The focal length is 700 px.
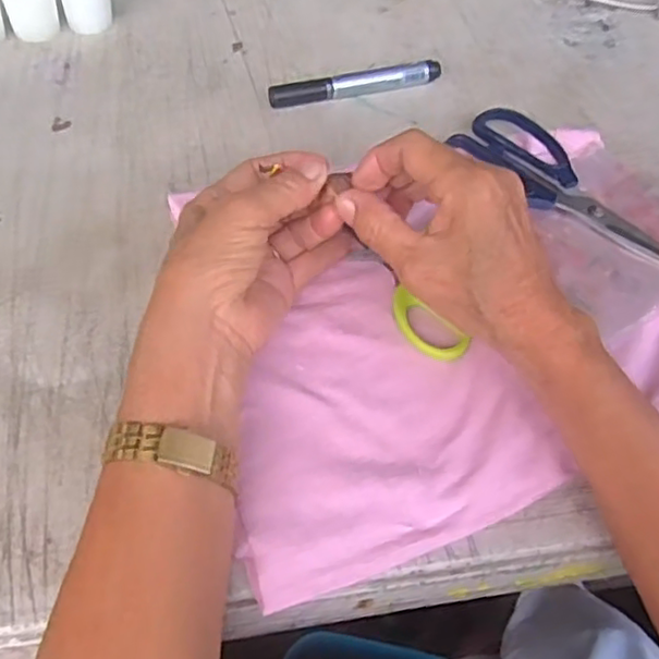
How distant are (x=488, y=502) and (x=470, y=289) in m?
0.100

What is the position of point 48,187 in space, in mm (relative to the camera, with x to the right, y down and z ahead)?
(-174, -88, 431)

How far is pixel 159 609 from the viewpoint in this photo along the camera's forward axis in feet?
0.838

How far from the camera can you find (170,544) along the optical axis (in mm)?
267

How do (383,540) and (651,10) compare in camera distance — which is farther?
(651,10)

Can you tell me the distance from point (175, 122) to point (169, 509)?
0.297 m

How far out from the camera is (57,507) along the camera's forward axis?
318mm

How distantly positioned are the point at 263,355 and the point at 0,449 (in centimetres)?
12.8

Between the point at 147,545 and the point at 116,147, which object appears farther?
the point at 116,147

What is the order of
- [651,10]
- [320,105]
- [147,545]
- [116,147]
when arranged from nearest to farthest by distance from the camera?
[147,545]
[116,147]
[320,105]
[651,10]

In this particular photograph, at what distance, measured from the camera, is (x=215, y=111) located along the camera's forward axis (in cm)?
48.8

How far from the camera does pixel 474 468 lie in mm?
336

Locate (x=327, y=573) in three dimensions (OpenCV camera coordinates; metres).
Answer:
(-0.001, 0.104, 0.313)

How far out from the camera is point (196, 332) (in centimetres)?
29.6

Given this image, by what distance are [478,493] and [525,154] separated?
247 mm

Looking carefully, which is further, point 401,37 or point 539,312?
point 401,37

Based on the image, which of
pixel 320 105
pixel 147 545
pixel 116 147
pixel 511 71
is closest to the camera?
pixel 147 545

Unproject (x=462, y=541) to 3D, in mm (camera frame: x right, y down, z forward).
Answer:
(60, 95, 327)

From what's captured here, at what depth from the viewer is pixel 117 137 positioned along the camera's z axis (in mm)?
461

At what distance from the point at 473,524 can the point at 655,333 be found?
0.159 m

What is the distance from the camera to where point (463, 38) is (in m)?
0.586

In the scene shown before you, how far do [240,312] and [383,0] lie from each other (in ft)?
1.397

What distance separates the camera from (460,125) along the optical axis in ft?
1.597
